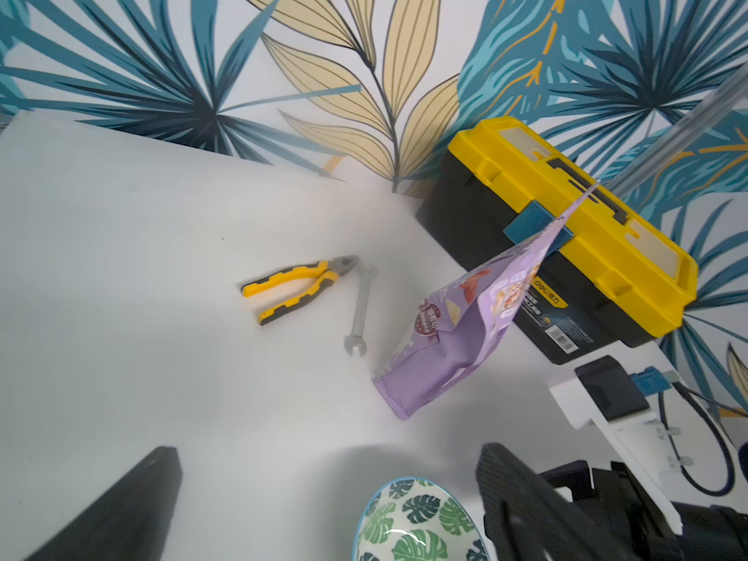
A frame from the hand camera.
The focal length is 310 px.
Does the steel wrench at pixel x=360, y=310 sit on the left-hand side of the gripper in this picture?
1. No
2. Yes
1
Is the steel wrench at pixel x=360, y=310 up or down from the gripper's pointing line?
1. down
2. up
1
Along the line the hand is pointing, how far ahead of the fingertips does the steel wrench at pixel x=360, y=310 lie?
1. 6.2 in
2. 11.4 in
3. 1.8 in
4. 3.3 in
2
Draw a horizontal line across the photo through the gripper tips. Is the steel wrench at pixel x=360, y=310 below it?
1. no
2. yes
1
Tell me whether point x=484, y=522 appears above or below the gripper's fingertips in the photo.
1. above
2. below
2
